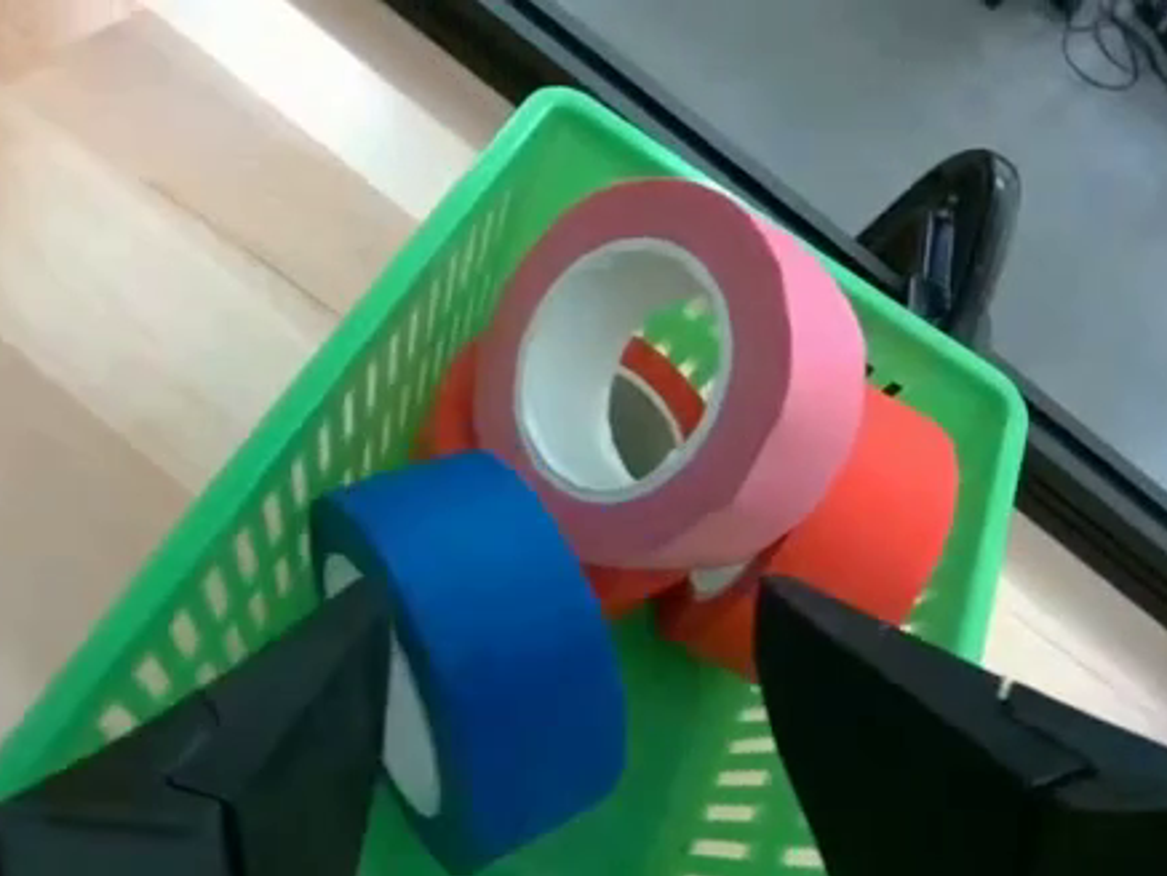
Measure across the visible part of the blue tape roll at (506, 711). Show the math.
Real span ≈ 5.2 cm
Edges: (414, 468), (545, 832)
Span in pixels = √((545 − 414)² + (832 − 468)²) = 387 px
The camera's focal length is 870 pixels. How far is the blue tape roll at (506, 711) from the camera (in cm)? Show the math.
Depth = focal length × real span ÷ span in pixels = 870 × 5.2 ÷ 387 = 11.7 cm
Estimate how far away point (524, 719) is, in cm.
10.8
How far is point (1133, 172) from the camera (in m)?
2.193
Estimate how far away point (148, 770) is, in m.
0.062
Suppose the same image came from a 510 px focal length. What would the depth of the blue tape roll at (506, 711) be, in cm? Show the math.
Depth = focal length × real span ÷ span in pixels = 510 × 5.2 ÷ 387 = 6.9 cm
